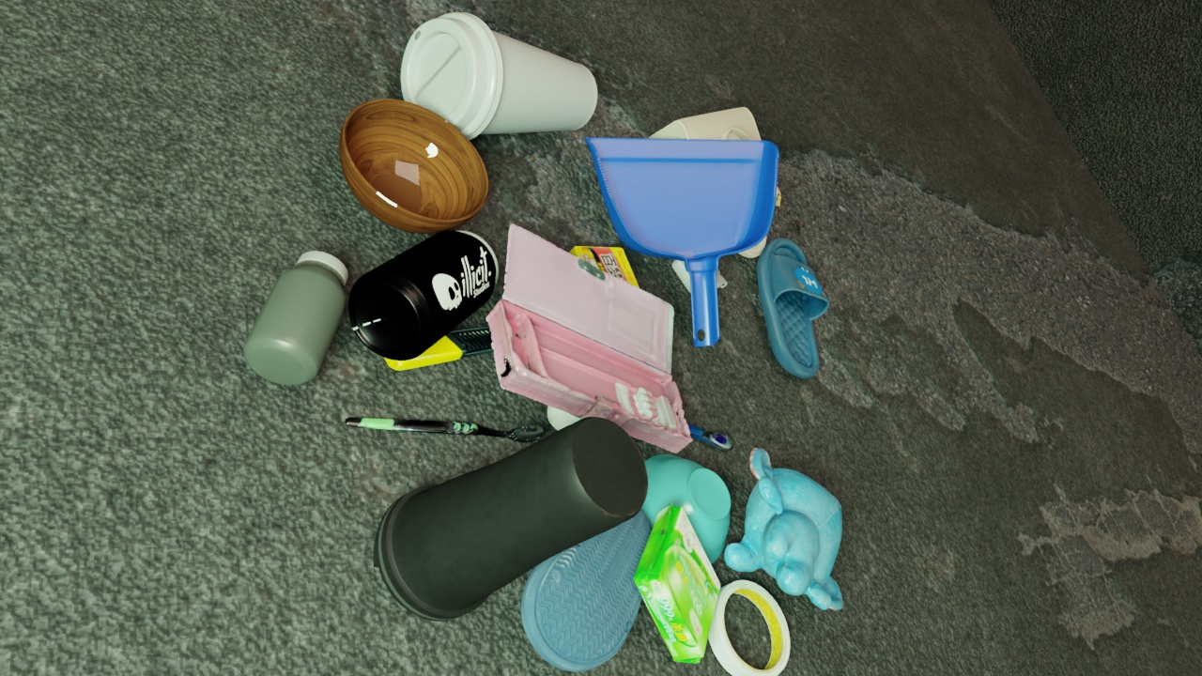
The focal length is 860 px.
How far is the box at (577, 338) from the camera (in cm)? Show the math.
Edge pixels: (488, 319), (687, 422)
Real size across the view ≈ 22.0 cm
Apparent size = √((687 - 488)² + (422 - 319)²) = 224 px
Depth = focal length × real size / apparent size = 860 × 22.0 / 224 = 84.5 cm
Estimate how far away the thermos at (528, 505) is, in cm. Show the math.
Edge pixels: (384, 580), (640, 452)
Real size across the view ≈ 20.9 cm
Apparent size = √((640 - 384)² + (580 - 452)²) = 286 px
Depth = focal length × real size / apparent size = 860 × 20.9 / 286 = 62.8 cm
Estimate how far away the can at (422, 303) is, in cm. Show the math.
Edge pixels: (357, 335), (494, 252)
Real size across the view ≈ 14.2 cm
Apparent size = √((494 - 357)² + (335 - 252)²) = 160 px
Depth = focal length × real size / apparent size = 860 × 14.2 / 160 = 76.3 cm
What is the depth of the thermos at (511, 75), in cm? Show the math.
Edge pixels: (407, 42), (585, 124)
Real size across the view ≈ 22.1 cm
Apparent size = √((585 - 407)² + (124 - 42)²) = 196 px
Depth = focal length × real size / apparent size = 860 × 22.1 / 196 = 97.0 cm
